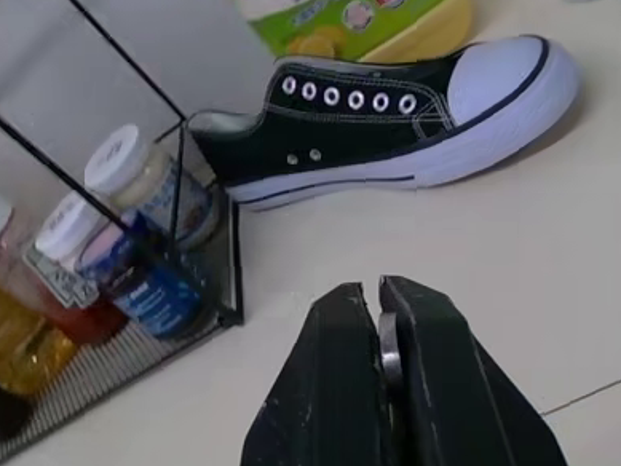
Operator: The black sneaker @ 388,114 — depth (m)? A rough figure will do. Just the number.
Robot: 0.37
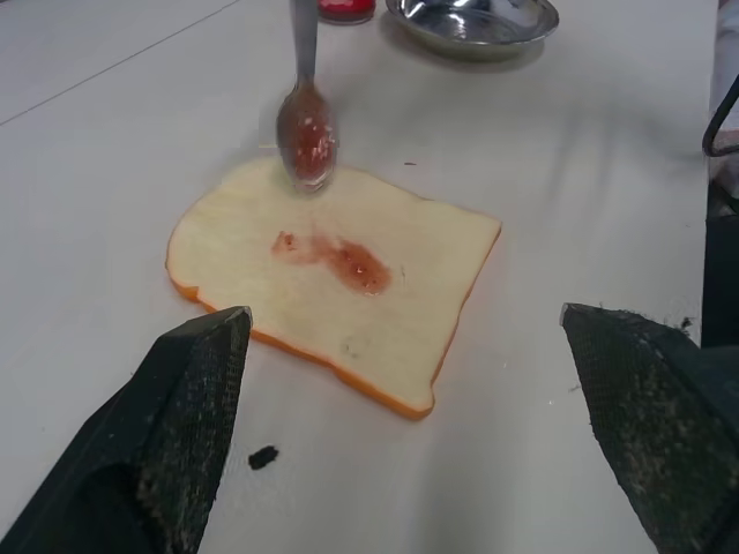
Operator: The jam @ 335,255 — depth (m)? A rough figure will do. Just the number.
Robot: 0.21
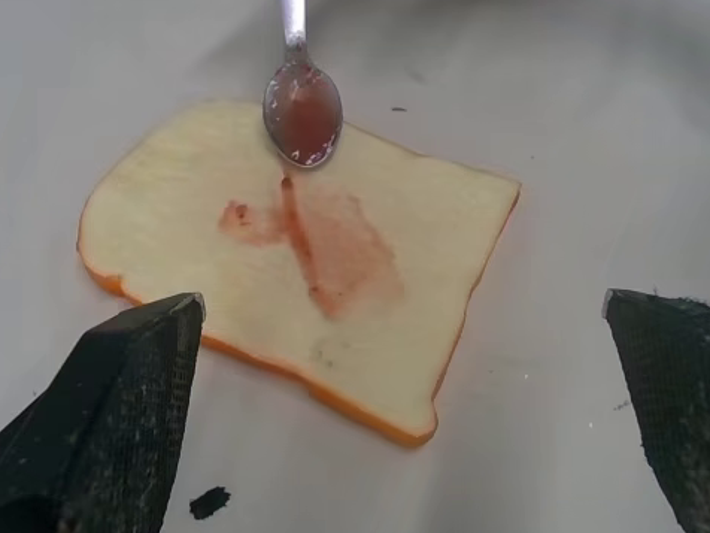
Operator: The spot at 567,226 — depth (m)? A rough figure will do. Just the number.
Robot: 0.23
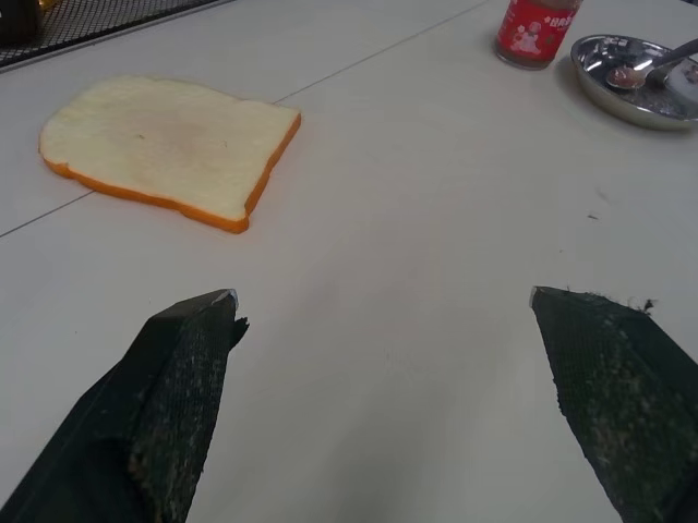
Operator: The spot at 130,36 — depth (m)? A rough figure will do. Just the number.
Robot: 0.35
